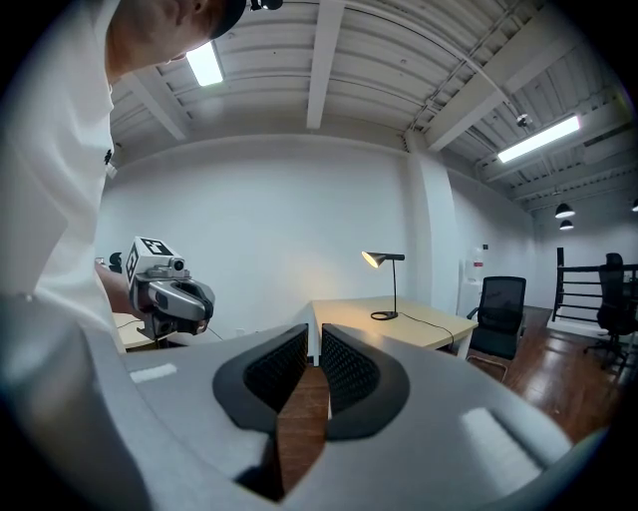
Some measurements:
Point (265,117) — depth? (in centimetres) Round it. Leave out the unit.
136

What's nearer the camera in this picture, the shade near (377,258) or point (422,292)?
shade near (377,258)

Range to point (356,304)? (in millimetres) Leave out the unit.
1241

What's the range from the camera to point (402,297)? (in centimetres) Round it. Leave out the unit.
139

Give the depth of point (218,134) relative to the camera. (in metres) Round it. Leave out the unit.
1.29

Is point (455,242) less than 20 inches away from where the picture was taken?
no

